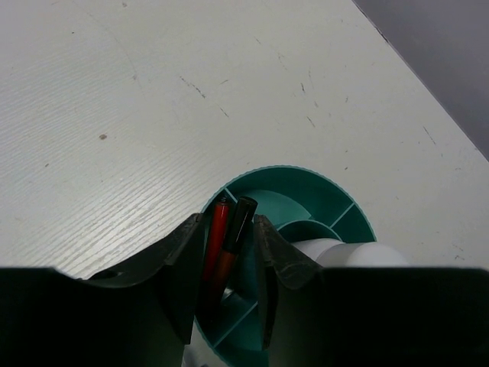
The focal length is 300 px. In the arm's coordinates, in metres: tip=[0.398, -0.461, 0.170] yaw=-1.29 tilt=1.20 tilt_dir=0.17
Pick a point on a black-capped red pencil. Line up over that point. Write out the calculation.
Black-capped red pencil: at (240, 220)
Where the gripper would land: (210, 233)
Gap right in the image: about 0.018 m
Gap up in the image: about 0.007 m
Image right, in the arm's axes = (cos(yaw), sin(yaw)) = (cos(-1.29), sin(-1.29)) = (0.277, -0.961)
Image up, in the arm's axes = (-sin(yaw), cos(yaw)) = (0.961, 0.277)
Move = gap right * image right + gap up * image up = 0.018 * (0.277, -0.961) + 0.007 * (0.961, 0.277) = (0.012, -0.015) m
Target = tip + move = (0.398, -0.461) + (0.012, -0.015) = (0.410, -0.476) m
Length of the move = sqrt(0.012^2 + (-0.015)^2) = 0.019 m
Lined up before the move (within 0.02 m)? 0.019 < 0.02, so yes
